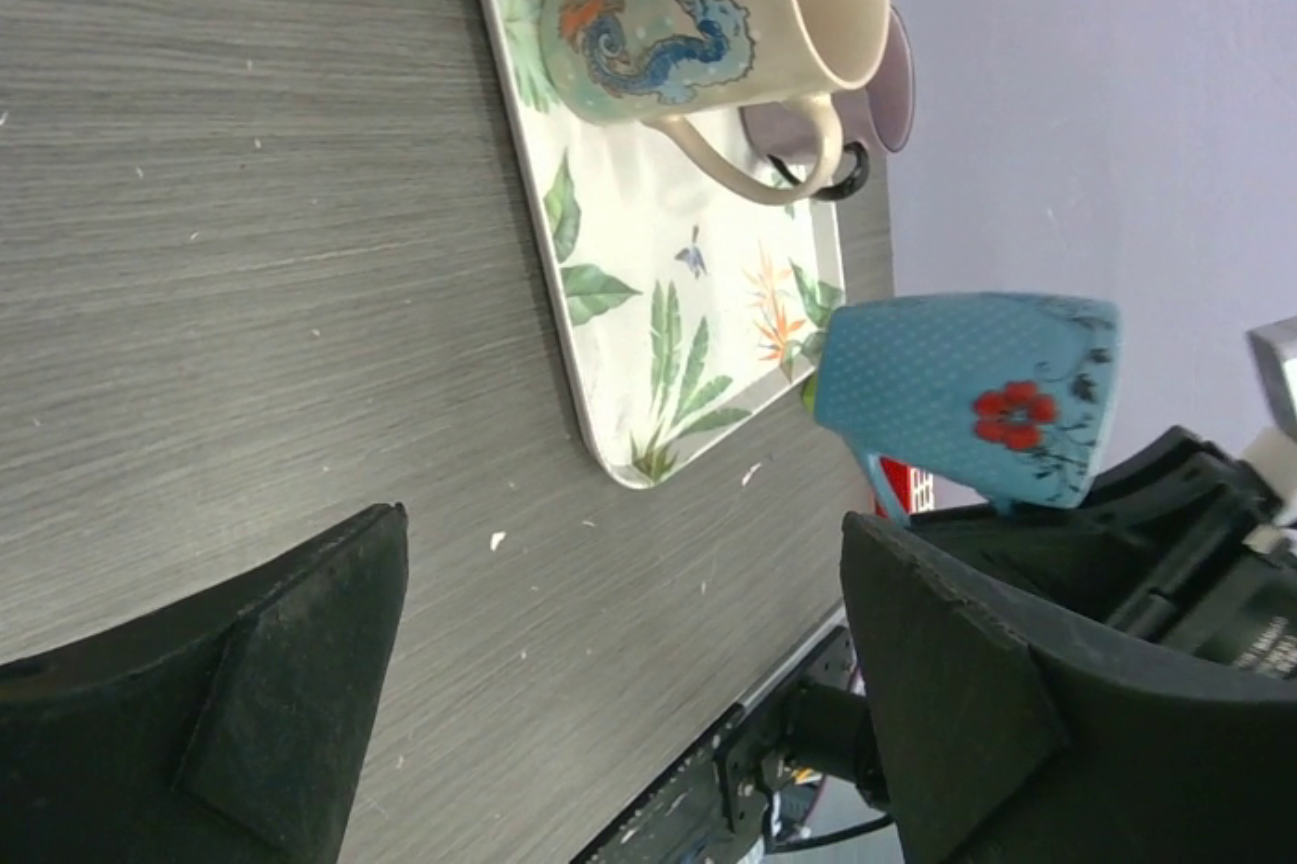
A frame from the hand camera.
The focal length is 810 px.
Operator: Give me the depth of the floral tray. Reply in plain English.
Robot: Approximately 18.6 in.
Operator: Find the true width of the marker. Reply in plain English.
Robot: This photo doesn't show any marker.
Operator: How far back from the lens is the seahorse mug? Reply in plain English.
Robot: It's roughly 12.8 in from the lens.
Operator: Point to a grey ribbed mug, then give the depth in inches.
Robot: No grey ribbed mug in view, so I can't say.
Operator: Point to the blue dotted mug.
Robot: <972, 396>
